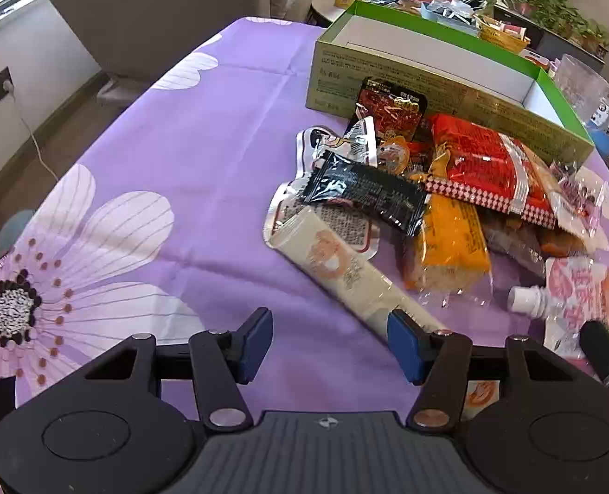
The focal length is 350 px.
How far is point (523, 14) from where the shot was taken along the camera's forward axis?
1.725 meters

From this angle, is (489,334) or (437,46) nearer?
(489,334)

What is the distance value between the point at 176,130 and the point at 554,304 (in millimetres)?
305

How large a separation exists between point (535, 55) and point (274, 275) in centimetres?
266.6

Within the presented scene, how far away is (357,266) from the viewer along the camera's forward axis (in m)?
0.186

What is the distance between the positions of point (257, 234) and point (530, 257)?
0.571 ft

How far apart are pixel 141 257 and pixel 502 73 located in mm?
474

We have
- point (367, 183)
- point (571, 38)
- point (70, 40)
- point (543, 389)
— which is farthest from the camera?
point (571, 38)

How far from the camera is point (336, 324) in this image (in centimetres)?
18.2

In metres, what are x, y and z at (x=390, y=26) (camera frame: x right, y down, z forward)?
(0.109, -0.288, 0.379)

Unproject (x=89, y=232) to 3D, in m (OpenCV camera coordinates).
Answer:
(-0.140, -0.008, 0.195)

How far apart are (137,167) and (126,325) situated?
0.412 ft

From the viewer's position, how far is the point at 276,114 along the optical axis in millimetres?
290

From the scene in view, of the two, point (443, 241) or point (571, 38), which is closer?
point (443, 241)

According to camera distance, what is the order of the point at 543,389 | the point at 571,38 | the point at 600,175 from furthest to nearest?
1. the point at 571,38
2. the point at 600,175
3. the point at 543,389

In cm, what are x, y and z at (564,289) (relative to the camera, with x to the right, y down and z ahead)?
(16.2, 2.8, 17.2)

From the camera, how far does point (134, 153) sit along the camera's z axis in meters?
0.243

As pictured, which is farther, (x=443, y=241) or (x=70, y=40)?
(x=70, y=40)

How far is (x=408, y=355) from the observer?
0.355 ft

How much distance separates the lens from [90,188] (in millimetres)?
216

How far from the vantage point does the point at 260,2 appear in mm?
568

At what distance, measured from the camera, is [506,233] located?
0.653 ft

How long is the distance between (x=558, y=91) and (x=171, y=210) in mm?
429
